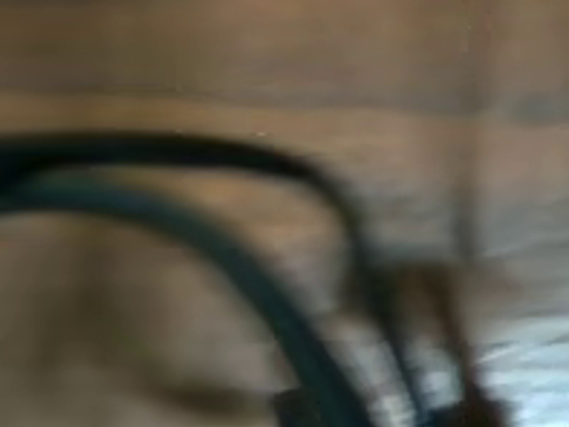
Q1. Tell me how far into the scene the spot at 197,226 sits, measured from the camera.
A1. 19.3 cm

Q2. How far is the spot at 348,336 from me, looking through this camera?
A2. 18.7 cm

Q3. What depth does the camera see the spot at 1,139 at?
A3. 21.8 cm

